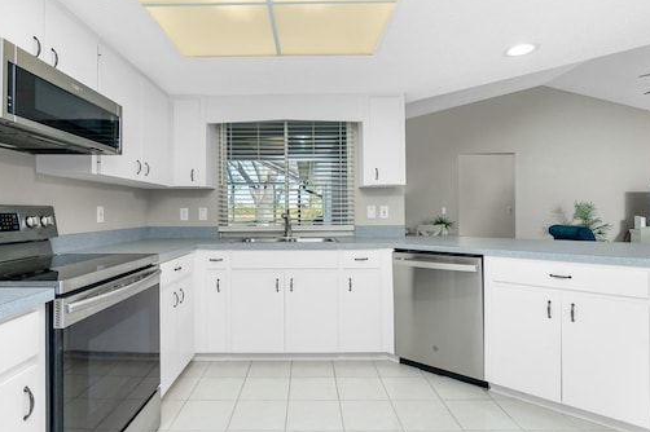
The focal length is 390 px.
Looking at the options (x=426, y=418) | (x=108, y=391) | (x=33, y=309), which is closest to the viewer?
(x=33, y=309)

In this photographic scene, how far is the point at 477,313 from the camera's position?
248 cm

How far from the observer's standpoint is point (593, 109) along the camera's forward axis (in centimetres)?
691

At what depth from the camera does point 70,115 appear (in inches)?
63.2

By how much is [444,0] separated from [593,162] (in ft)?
21.0

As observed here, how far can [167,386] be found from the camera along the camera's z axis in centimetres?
223

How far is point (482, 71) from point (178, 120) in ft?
7.87

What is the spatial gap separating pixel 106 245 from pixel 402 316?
7.03 feet

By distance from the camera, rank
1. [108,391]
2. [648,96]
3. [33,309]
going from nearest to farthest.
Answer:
1. [33,309]
2. [108,391]
3. [648,96]

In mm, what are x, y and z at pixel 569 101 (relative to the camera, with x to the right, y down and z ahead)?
(4166, -1965, 6895)

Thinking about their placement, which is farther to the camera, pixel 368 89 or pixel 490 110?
pixel 490 110

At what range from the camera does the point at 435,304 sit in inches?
105

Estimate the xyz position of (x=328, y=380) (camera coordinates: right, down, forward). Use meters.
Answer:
(0.02, 1.09, 2.57)

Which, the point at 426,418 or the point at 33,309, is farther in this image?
the point at 426,418

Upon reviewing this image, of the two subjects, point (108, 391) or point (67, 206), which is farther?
point (67, 206)

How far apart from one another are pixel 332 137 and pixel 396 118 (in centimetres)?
60

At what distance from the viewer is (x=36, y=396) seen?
1112 millimetres

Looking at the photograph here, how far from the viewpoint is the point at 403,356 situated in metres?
2.84

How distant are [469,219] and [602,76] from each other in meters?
2.77

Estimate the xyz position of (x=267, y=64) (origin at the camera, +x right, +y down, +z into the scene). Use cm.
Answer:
(-39, -101, 255)

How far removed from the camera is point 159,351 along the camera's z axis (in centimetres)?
204

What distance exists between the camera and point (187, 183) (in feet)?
10.4

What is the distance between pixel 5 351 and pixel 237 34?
1.84m
